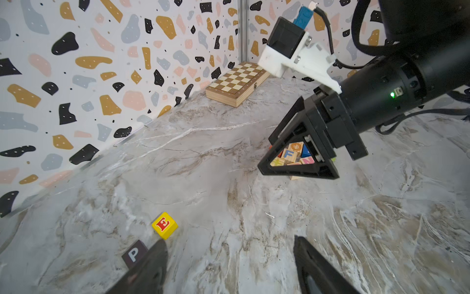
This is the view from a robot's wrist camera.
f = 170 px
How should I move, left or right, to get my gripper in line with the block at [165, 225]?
left

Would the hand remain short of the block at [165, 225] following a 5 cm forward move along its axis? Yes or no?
Yes

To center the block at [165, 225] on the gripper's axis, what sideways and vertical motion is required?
Left by 10.9 cm and down by 13.3 cm

